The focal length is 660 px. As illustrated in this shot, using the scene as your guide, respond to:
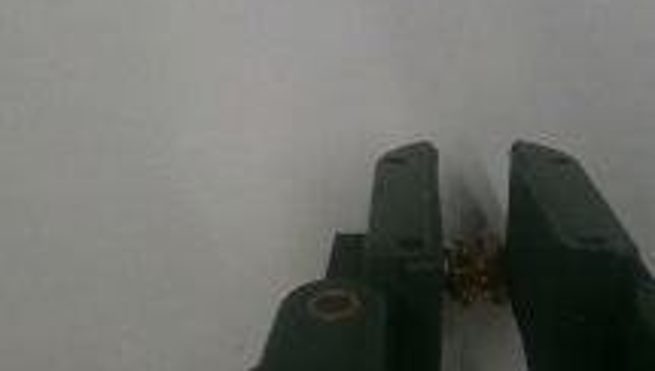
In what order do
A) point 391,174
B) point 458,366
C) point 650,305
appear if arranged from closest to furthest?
point 650,305 → point 391,174 → point 458,366

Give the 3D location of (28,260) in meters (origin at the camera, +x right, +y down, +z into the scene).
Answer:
(-0.050, 0.012, 0.119)

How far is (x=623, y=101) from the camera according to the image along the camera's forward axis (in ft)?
0.376

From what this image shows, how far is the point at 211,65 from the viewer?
12.3cm

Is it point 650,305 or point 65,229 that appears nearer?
point 650,305

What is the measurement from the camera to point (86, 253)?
11.8 cm

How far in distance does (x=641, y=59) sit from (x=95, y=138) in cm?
10.0

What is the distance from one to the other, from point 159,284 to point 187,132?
0.027 meters

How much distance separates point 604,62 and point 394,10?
0.040 meters

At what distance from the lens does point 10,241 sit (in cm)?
11.9

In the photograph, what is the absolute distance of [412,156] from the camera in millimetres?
92

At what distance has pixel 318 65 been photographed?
121mm

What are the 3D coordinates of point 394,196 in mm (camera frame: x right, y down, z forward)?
(9, 1, 82)

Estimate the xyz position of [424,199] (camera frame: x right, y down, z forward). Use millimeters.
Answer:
(12, 2, 80)

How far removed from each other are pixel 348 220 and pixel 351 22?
3.7 centimetres

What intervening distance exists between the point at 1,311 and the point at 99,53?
0.156 ft

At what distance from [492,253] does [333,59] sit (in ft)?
0.158

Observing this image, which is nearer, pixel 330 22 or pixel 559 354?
pixel 559 354

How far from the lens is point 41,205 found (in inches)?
4.74

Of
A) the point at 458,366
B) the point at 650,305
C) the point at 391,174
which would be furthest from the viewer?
the point at 458,366

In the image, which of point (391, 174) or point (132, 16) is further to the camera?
point (132, 16)

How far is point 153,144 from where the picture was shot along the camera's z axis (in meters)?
0.121

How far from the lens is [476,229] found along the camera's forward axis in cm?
9.9
